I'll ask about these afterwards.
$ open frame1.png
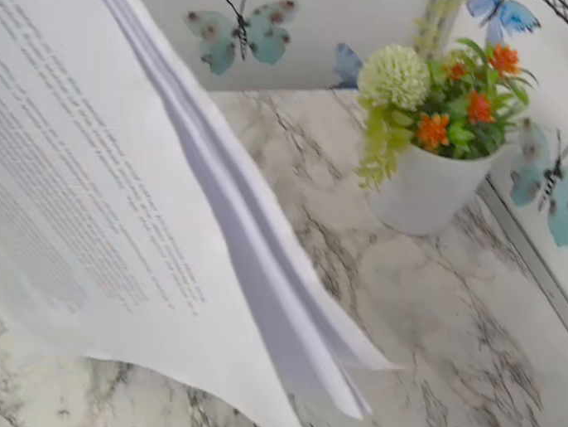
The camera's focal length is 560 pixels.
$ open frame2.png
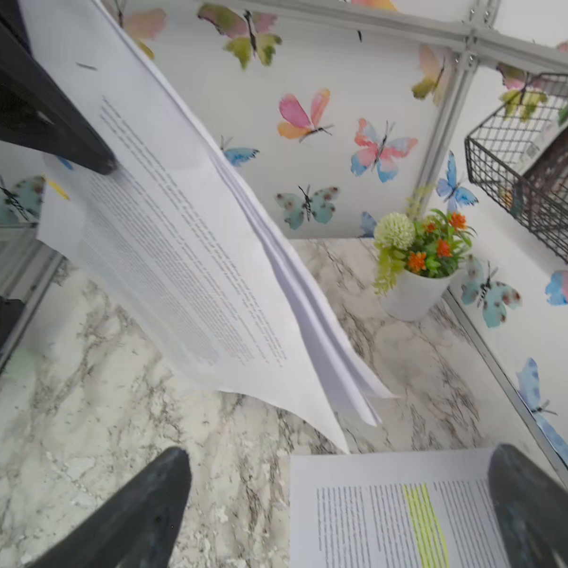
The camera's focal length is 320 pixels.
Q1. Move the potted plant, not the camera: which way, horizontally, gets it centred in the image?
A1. left

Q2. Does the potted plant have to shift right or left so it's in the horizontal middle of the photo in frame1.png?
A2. left

